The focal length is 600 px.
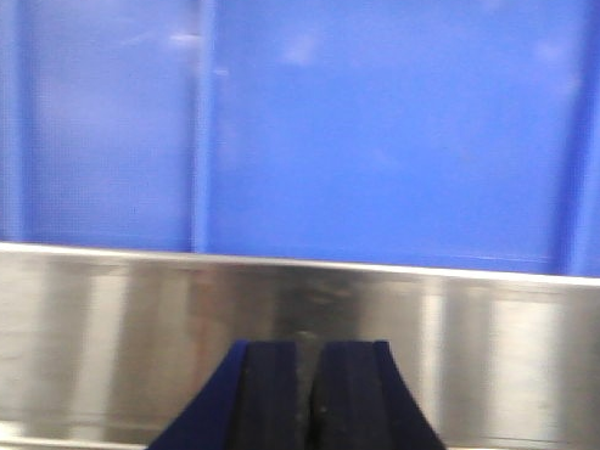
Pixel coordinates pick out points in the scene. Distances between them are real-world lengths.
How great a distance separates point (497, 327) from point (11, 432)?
0.584 ft

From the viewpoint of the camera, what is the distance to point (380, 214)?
22.1cm

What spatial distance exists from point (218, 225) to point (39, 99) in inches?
2.98

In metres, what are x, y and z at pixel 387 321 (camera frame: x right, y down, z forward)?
(0.031, 0.035, 0.217)

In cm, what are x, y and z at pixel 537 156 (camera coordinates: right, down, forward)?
(8.5, -2.5, 21.6)

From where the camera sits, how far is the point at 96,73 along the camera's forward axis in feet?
0.682

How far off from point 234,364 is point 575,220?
0.523ft

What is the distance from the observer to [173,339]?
0.216 metres

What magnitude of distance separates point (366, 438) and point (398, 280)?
0.447 feet

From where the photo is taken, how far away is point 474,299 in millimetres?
216

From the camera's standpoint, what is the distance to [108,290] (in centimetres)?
21.5

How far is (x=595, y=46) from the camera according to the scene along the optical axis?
0.206 meters

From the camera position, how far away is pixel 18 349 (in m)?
0.217

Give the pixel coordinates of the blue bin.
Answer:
(411, 102)

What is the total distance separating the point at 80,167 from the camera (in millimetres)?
218
